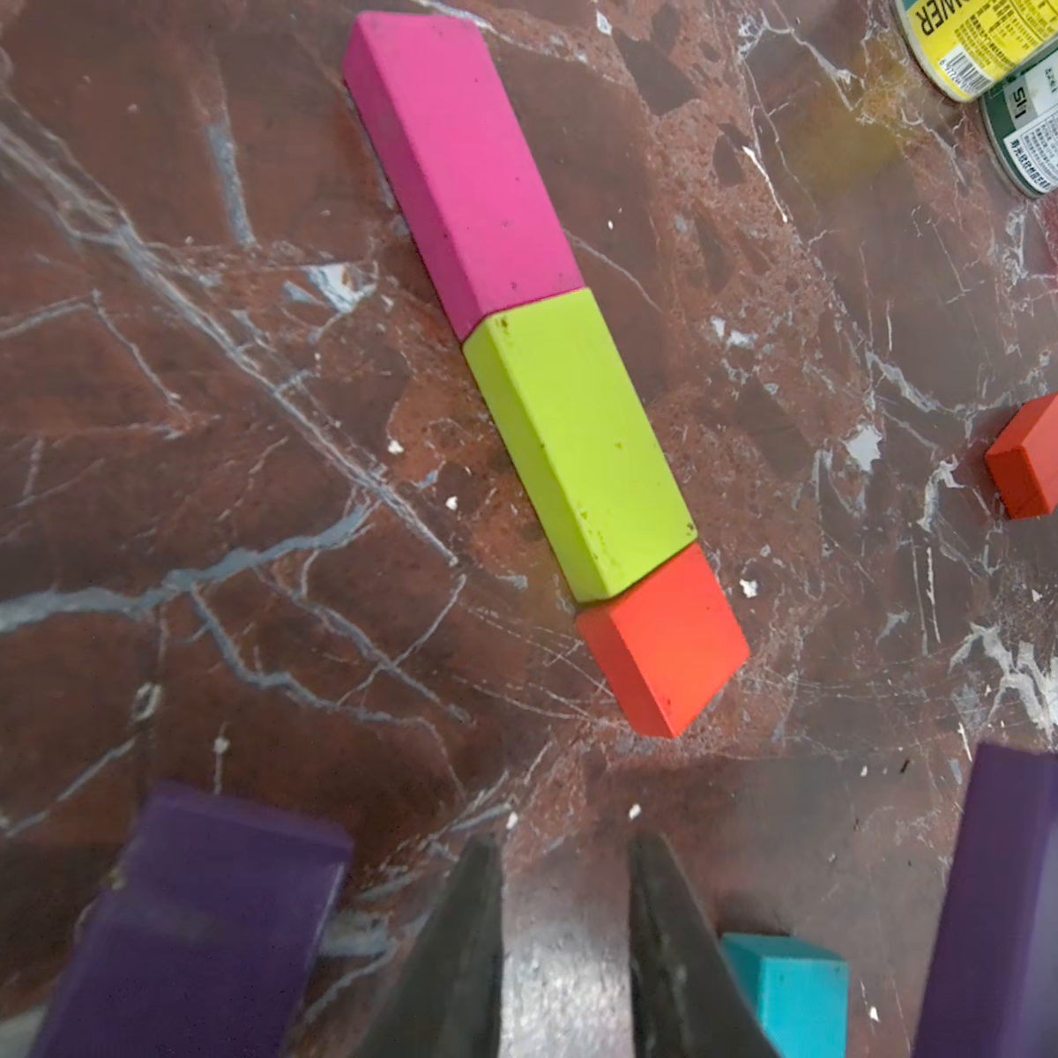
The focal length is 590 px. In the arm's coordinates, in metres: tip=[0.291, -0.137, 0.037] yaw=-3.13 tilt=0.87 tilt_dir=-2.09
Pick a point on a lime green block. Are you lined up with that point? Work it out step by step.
Lime green block: pixel (577, 449)
Spot straight below the gripper: (497, 829)
Gap right in the image ~ 0.009 m
Gap up in the image ~ 0.071 m
Image right, in the arm's axes = (cos(yaw), sin(yaw)) = (cos(-3.13), sin(-3.13)) = (-1.000, -0.012)
Image up, in the arm's axes = (-sin(yaw), cos(yaw)) = (0.012, -1.000)
Move = gap right * image right + gap up * image up = 0.009 * (-1.000, -0.012) + 0.071 * (0.012, -1.000) = (-0.008, -0.071) m
New position = tip + move = (0.291, -0.137) + (-0.008, -0.071) = (0.283, -0.208) m
Distance to move = sqrt((-0.008)**2 + (-0.071)**2) = 0.071 m
Lined up (within 0.02 m)? 0.071 >= 0.02, so no
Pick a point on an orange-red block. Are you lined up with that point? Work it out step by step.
Orange-red block: pixel (664, 643)
Spot straight below the gripper: (497, 829)
Gap right in the image ~ 0.031 m
Gap up in the image ~ 0.035 m
Image right, in the arm's axes = (cos(yaw), sin(yaw)) = (cos(-3.13), sin(-3.13)) = (-1.000, -0.012)
Image up, in the arm's axes = (-sin(yaw), cos(yaw)) = (0.012, -1.000)
Move = gap right * image right + gap up * image up = 0.031 * (-1.000, -0.012) + 0.035 * (0.012, -1.000) = (-0.031, -0.035) m
New position = tip + move = (0.291, -0.137) + (-0.031, -0.035) = (0.260, -0.172) m
Distance to move = sqrt((-0.031)**2 + (-0.035)**2) = 0.047 m
Lined up (within 0.02 m)? 0.047 >= 0.02, so no
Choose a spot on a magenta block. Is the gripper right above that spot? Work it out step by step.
Magenta block: pixel (459, 165)
Spot straight below the gripper: (497, 829)
Gap right in the image ~ -0.021 m
Gap up in the image ~ 0.123 m
Image right, in the arm's axes = (cos(yaw), sin(yaw)) = (cos(-3.13), sin(-3.13)) = (-1.000, -0.012)
Image up, in the arm's axes = (-sin(yaw), cos(yaw)) = (0.012, -1.000)
Move = gap right * image right + gap up * image up = -0.021 * (-1.000, -0.012) + 0.123 * (0.012, -1.000) = (0.022, -0.123) m
New position = tip + move = (0.291, -0.137) + (0.022, -0.123) = (0.313, -0.260) m
Distance to move = sqrt(0.022**2 + (-0.123)**2) = 0.125 m
Lined up (within 0.02 m)? 0.125 >= 0.02, so no
